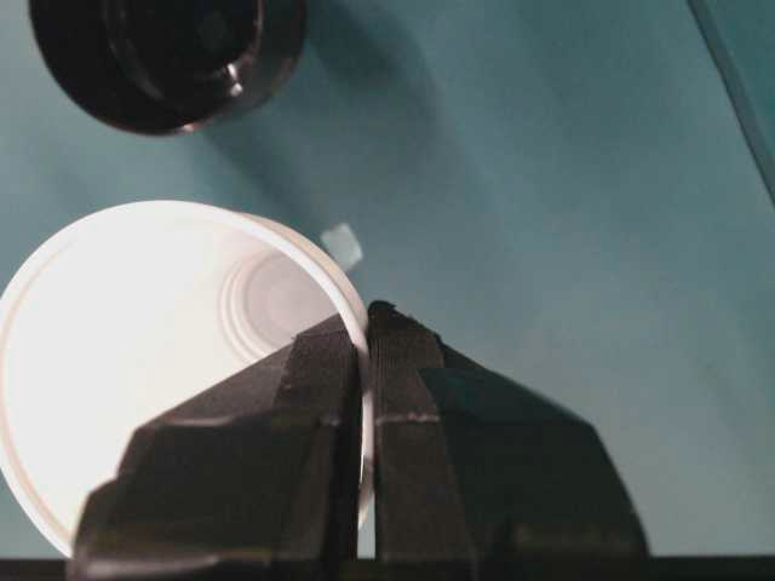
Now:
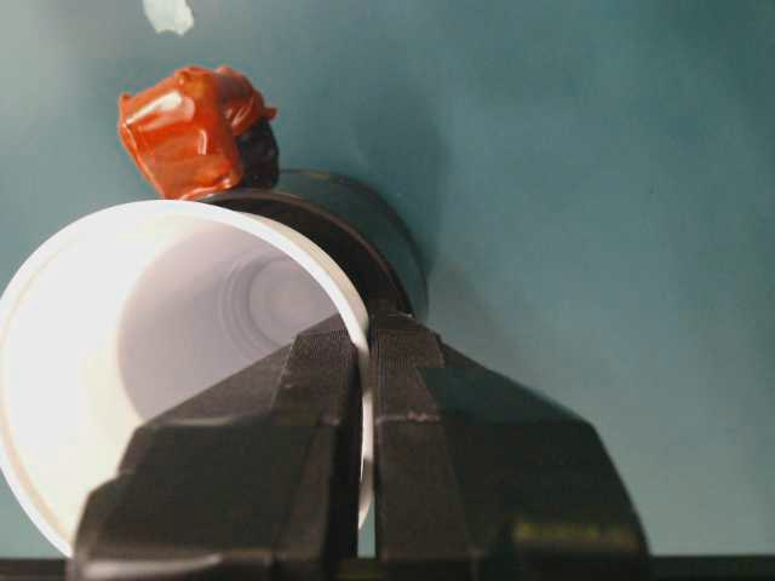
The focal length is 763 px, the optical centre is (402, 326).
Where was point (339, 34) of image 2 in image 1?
out of view
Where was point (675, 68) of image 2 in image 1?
out of view
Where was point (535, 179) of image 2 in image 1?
out of view
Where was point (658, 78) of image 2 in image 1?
out of view
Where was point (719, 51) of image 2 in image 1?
out of view
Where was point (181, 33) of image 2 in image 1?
out of view
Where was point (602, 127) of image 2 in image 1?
out of view
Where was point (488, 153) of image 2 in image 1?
out of view
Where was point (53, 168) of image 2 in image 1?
out of view
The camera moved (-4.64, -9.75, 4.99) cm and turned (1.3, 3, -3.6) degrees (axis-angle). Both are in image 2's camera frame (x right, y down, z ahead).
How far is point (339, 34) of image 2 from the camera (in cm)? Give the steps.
Same point in image 1: out of view, so can't triangulate
Depth by eye ≈ 21.0 cm
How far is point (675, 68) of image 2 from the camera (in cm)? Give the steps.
Same point in image 1: out of view, so can't triangulate
Depth by eye ≈ 20.6 cm
